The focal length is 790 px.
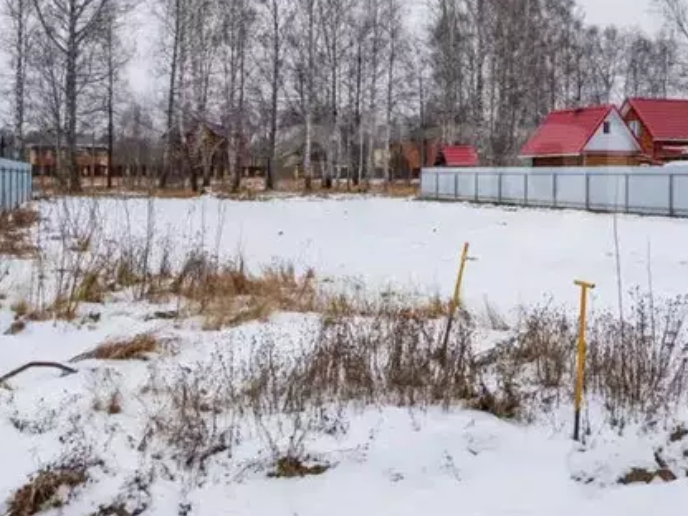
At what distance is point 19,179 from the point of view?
91.4 ft

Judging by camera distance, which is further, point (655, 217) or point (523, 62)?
point (523, 62)

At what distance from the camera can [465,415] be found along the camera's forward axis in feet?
16.0

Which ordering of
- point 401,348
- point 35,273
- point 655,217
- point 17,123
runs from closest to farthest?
1. point 401,348
2. point 35,273
3. point 655,217
4. point 17,123

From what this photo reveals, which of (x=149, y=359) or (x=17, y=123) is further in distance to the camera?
(x=17, y=123)

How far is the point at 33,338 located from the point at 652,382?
543 cm

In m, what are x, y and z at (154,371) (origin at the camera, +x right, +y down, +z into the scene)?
(-1.29, 0.77, 5.94)

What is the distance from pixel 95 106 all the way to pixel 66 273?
108 ft

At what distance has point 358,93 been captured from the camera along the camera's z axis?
1850 inches

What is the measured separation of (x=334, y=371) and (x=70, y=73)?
3528cm

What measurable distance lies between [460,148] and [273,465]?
4296 cm

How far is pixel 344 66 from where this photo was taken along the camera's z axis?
46116 millimetres

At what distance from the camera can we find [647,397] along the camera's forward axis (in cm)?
504

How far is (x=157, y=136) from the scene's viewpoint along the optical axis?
50371 millimetres

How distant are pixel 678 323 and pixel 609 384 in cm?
129

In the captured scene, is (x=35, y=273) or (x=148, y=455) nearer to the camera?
(x=148, y=455)

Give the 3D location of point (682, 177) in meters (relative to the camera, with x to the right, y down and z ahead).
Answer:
(11.17, -2.62, 24.60)

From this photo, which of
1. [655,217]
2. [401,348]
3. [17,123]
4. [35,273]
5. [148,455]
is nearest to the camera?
[148,455]

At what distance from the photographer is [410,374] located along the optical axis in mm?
5492

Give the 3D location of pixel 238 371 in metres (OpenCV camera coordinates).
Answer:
(-0.69, 0.76, 5.74)

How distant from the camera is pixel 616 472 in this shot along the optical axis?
4098 millimetres

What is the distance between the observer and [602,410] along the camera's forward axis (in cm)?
503

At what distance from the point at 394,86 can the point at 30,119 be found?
65.5 feet
